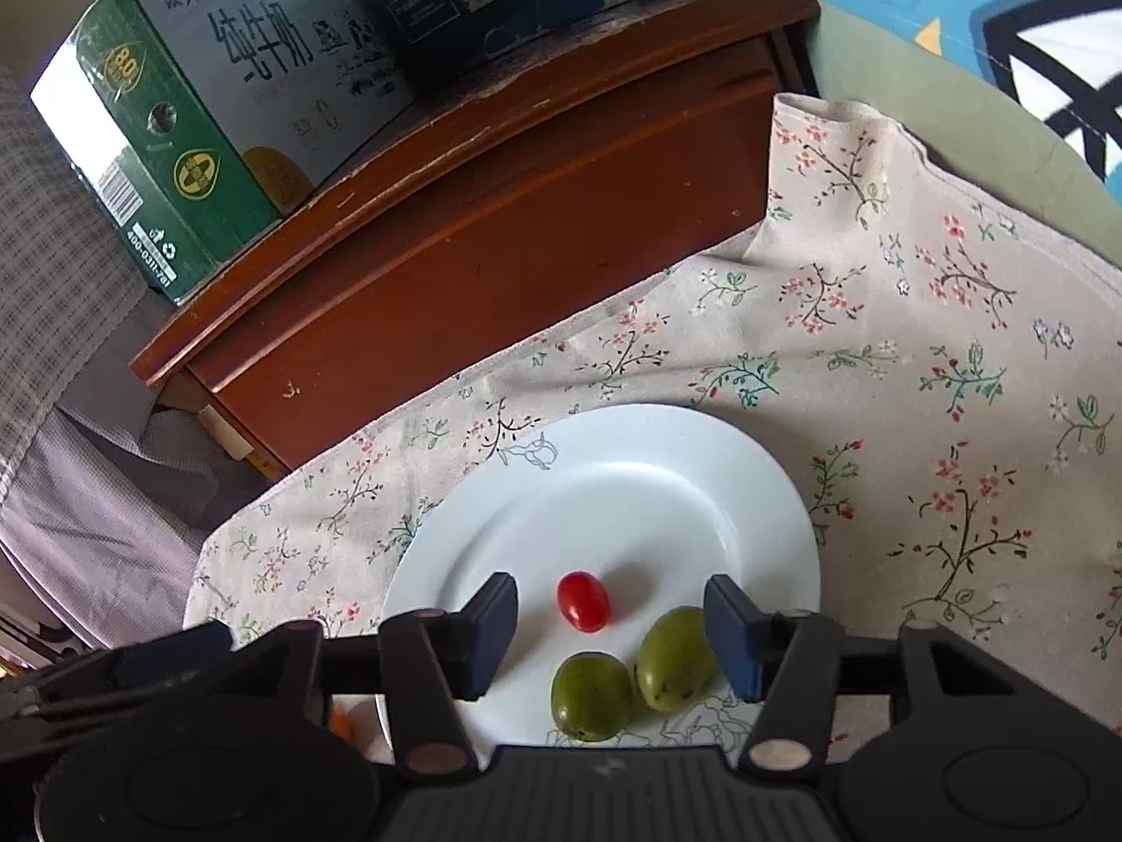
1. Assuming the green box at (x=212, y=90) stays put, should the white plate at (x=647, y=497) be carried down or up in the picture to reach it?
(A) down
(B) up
(B)
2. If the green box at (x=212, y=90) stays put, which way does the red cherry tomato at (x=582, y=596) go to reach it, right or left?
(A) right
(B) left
(B)
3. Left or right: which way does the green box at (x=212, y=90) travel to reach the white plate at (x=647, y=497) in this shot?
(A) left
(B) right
(B)
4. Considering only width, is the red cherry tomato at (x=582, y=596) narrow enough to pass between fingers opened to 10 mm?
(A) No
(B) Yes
(A)
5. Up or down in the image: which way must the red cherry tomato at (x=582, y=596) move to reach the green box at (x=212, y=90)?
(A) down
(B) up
(B)
